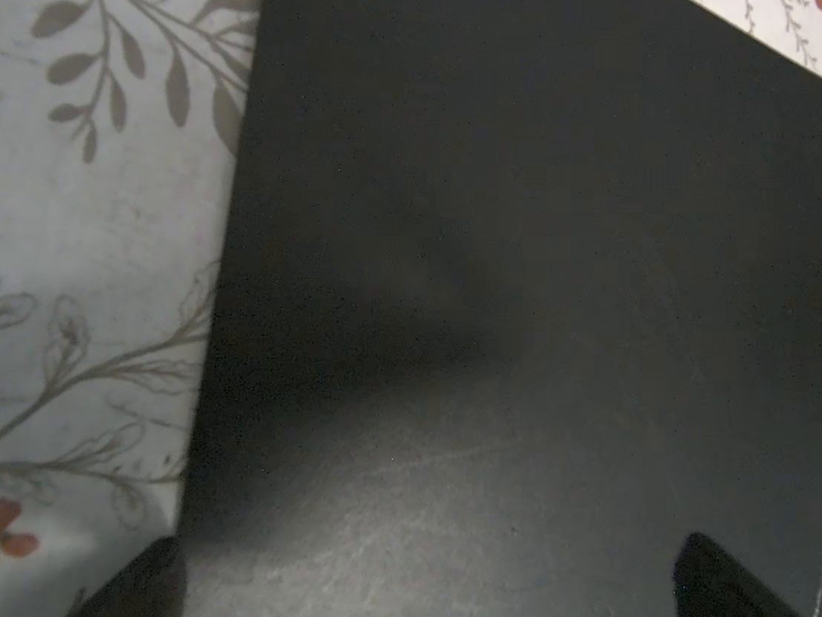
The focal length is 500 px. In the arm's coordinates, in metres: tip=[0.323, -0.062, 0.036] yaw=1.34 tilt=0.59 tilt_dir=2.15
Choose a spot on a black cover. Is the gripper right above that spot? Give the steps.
Black cover: pixel (569, 323)
Spot straight below the gripper: (380, 510)
Gap right in the picture ~ 0.054 m
Gap up in the picture ~ 0.037 m
Picture right, in the arm's axes = (cos(yaw), sin(yaw)) = (cos(1.34), sin(1.34)) = (0.229, 0.973)
Picture up, in the arm's axes = (-sin(yaw), cos(yaw)) = (-0.973, 0.229)
Move = gap right * picture right + gap up * picture up = 0.054 * (0.229, 0.973) + 0.037 * (-0.973, 0.229) = (-0.024, 0.061) m
Goal = tip + move = (0.323, -0.062) + (-0.024, 0.061) = (0.299, -0.001) m
Distance to move = sqrt((-0.024)**2 + 0.061**2) = 0.066 m
Lined up (within 0.02 m)? 0.066 >= 0.02, so no
